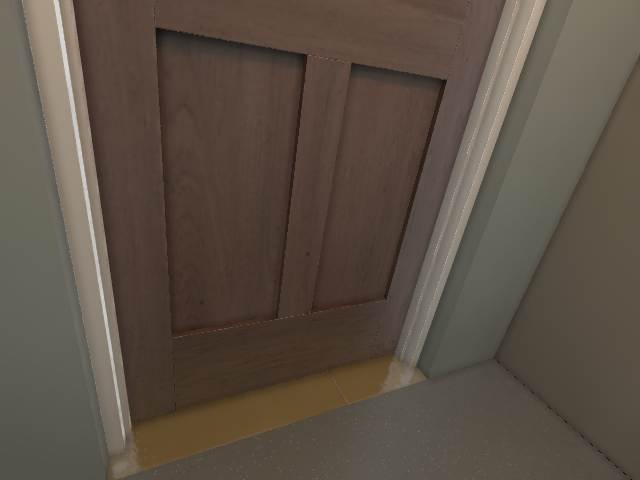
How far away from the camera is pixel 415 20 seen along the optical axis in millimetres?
659

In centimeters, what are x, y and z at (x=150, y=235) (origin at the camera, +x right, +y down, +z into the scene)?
(-30.7, -0.8, 63.1)

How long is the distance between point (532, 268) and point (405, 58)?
732mm

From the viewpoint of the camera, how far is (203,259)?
713 mm

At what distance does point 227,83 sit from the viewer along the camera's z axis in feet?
1.916

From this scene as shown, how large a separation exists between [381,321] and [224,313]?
474mm

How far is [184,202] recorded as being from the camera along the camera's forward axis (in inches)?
25.34

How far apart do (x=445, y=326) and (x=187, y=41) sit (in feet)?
2.982

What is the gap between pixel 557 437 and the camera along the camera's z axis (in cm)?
95.1

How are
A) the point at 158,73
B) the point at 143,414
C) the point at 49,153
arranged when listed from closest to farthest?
the point at 49,153 < the point at 158,73 < the point at 143,414

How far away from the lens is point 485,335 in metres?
1.104

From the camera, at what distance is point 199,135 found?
60.2 centimetres

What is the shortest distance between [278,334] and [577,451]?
33.47 inches

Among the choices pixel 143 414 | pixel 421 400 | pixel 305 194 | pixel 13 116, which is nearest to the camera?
pixel 13 116

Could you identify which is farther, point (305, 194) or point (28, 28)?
point (305, 194)

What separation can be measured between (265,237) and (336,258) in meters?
0.202

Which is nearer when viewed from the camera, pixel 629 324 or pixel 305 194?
pixel 305 194

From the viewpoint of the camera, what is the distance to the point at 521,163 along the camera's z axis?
0.797 meters

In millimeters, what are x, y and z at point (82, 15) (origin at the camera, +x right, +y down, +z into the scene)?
(-315, -298, 461)

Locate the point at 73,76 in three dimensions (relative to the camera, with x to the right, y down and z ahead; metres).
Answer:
(-0.327, -0.217, 0.462)

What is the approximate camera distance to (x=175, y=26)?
0.509m

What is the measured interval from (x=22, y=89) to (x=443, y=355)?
1.093 m

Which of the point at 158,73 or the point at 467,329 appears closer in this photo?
the point at 158,73
